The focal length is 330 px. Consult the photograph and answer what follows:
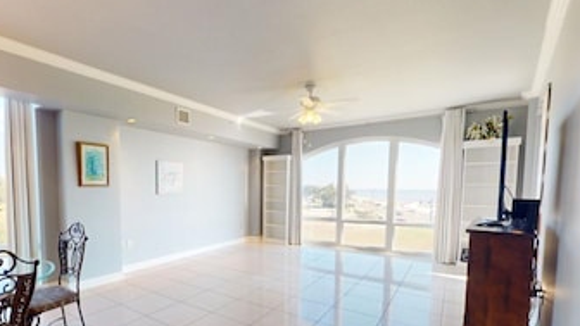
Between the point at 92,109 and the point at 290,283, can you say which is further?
the point at 290,283

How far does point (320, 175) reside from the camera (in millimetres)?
7334

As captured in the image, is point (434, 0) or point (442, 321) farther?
point (442, 321)

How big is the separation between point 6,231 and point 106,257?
1203 mm

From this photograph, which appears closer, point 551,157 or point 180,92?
point 551,157

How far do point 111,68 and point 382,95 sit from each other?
3.59 metres

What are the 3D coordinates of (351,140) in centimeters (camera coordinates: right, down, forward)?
(102, -34, 702)

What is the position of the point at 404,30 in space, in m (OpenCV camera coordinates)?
(0.86, -1.05, 3.22)

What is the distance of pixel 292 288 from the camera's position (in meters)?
4.22

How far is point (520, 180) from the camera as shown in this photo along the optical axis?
227 inches

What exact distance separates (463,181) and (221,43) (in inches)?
179

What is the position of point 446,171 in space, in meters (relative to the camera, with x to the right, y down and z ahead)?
(2.34, 0.24, 6.03)

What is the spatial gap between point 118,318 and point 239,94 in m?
3.23

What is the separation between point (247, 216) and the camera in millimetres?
7535

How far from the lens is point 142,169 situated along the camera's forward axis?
4964mm

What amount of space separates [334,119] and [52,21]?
16.1 ft

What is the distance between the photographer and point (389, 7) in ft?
9.29

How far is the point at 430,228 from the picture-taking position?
644cm

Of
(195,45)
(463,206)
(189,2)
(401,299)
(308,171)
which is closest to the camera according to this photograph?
(189,2)

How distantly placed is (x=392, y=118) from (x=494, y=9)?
3.66 m

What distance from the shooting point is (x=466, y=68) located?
4281 millimetres

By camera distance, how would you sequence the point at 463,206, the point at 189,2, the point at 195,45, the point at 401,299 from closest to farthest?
the point at 189,2 < the point at 195,45 < the point at 401,299 < the point at 463,206

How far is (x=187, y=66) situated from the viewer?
359cm
